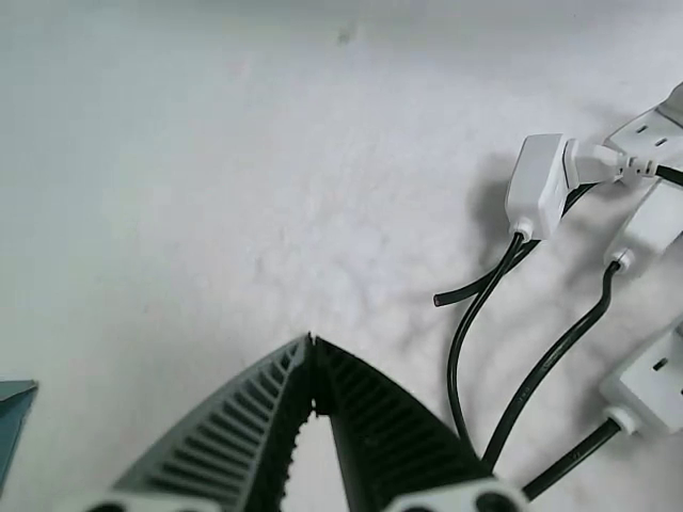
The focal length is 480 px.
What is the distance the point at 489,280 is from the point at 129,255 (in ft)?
0.560

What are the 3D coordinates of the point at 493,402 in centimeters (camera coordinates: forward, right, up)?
(18.9, 6.3, -5.9)

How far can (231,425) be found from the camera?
0.094 metres

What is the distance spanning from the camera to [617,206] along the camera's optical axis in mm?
224

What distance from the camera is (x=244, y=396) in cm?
10.3

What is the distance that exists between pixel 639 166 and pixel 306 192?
0.149 meters

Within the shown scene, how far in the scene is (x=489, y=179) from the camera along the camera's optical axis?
0.785 feet

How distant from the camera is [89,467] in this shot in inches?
7.68

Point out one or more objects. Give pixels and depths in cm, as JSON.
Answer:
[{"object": "white plug", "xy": [539, 181], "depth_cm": 20.7}]

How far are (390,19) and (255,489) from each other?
297 mm

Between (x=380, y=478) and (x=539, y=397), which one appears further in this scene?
(x=539, y=397)

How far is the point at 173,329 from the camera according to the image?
0.220 meters

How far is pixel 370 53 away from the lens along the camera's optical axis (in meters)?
0.293

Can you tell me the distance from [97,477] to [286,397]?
0.442ft

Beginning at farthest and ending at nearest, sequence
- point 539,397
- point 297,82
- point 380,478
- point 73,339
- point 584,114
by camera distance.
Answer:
1. point 297,82
2. point 584,114
3. point 73,339
4. point 539,397
5. point 380,478

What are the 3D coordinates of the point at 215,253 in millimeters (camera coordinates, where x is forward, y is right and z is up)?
(236, -56, -2)

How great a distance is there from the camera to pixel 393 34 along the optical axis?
299mm

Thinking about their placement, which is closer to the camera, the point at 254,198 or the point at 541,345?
the point at 541,345
